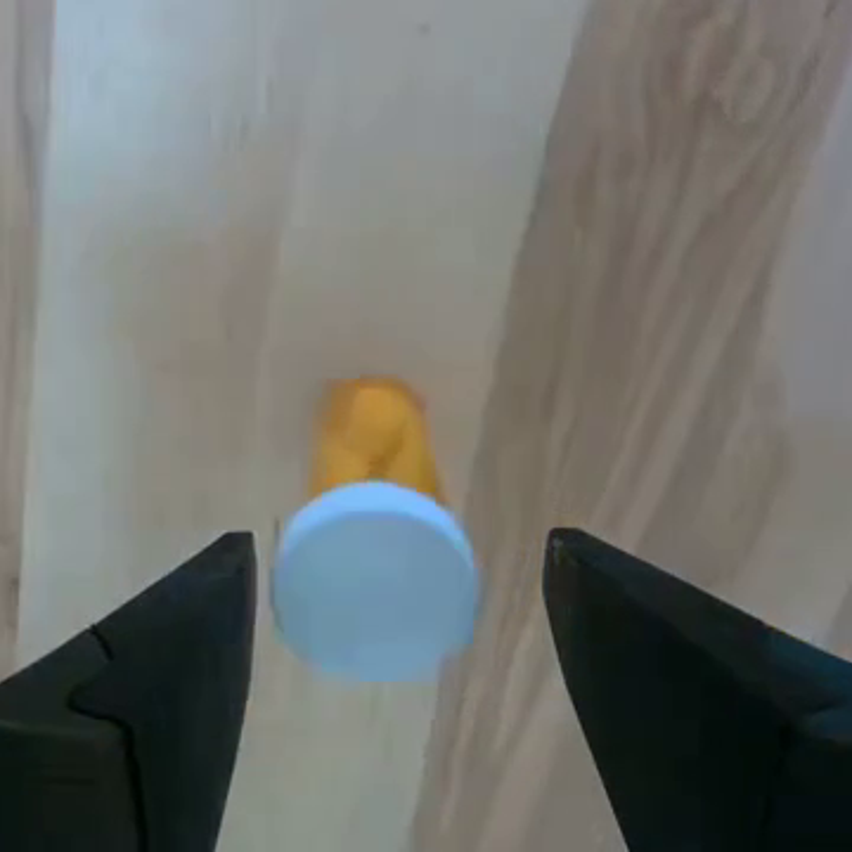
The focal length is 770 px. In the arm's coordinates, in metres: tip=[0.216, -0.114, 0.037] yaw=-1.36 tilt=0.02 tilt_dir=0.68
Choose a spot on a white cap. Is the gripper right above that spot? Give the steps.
White cap: pixel (377, 578)
Where the gripper would land: (399, 567)
Offset right in the image ≈ -0.004 m
Offset up in the image ≈ 0.005 m
Image right, in the arm's axes = (cos(yaw), sin(yaw)) = (cos(-1.36), sin(-1.36)) = (0.209, -0.978)
Image up, in the arm's axes = (-sin(yaw), cos(yaw)) = (0.978, 0.209)
Move = offset right · image right + offset up · image up = -0.004 · (0.209, -0.978) + 0.005 · (0.978, 0.209) = (0.004, 0.005) m
Goal = tip + move = (0.216, -0.114) + (0.004, 0.005) = (0.220, -0.109) m
Length of the move = √(0.004² + 0.005²) = 0.006 m
Lined up (within 0.02 m)? 0.006 < 0.02, so yes
